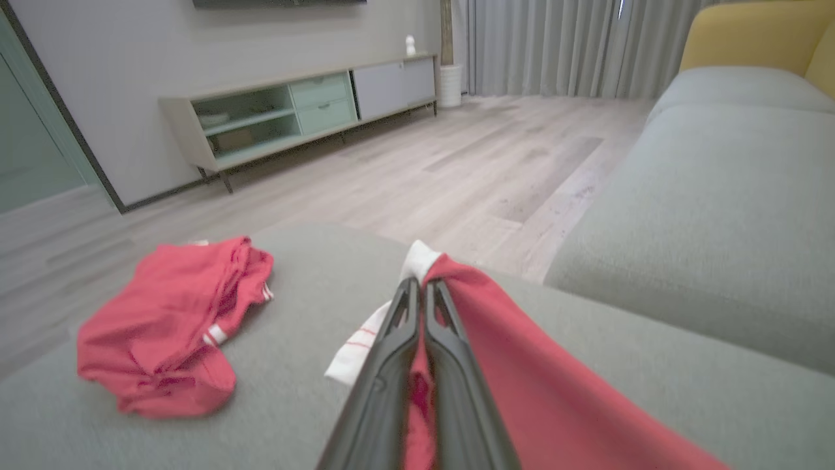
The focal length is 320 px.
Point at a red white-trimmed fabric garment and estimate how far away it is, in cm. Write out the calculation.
Position in the image: (154, 333)
Endpoints: (117, 405), (254, 248)
Span in the image = sqrt((254 - 117)^2 + (405 - 248)^2) = 208 px
True span ≈ 20.1 cm
Depth = focal length * true span / span in the image = 320 * 20.1 / 208 = 30.9 cm
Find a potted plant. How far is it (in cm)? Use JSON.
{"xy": [451, 70], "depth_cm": 288.7}
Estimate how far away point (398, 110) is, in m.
2.47
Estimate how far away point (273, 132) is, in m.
2.04
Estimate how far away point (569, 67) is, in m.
2.96
